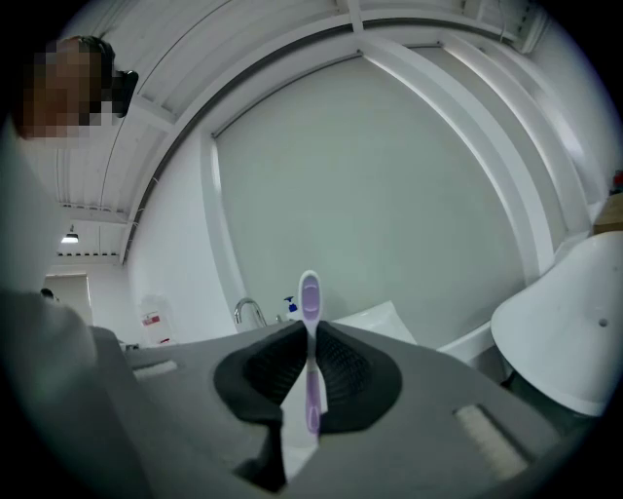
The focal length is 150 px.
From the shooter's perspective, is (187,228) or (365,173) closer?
(365,173)

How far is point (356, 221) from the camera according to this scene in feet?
2.194

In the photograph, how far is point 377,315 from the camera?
49.3 centimetres

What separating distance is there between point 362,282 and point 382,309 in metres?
0.170

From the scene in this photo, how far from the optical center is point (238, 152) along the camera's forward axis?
0.941 metres

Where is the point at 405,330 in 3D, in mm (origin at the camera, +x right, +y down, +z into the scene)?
(263, 237, 349)

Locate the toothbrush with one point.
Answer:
[310,291]

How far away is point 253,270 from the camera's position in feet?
2.724

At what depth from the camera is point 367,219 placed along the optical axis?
65.5 cm

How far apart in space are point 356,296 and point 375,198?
471mm

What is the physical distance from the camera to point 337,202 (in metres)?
0.700

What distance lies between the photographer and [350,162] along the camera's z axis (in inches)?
27.06

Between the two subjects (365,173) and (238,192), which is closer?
(365,173)

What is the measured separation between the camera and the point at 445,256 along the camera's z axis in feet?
1.762

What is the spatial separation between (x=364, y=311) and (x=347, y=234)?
34.8 cm

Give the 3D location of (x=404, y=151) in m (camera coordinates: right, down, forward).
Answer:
(0.466, -0.495, 0.605)

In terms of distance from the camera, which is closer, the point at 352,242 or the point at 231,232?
the point at 352,242

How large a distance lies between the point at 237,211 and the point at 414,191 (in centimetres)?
102.9
